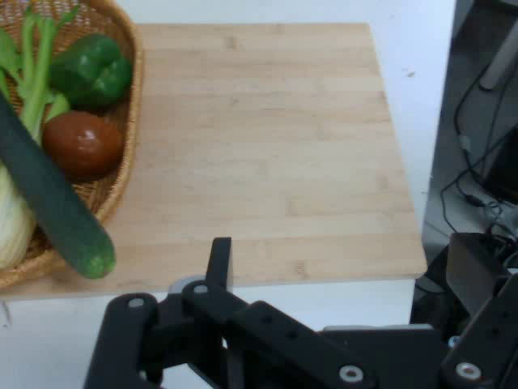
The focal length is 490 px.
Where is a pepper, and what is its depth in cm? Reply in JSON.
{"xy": [91, 71], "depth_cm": 49.0}
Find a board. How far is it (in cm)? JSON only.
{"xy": [267, 155], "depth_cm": 56.1}
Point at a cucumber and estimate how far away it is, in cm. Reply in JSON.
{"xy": [53, 203], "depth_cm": 39.4}
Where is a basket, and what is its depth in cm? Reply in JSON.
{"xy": [122, 174], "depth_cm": 44.9}
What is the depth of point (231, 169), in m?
0.55
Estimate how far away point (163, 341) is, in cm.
12.7
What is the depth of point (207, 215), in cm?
51.9
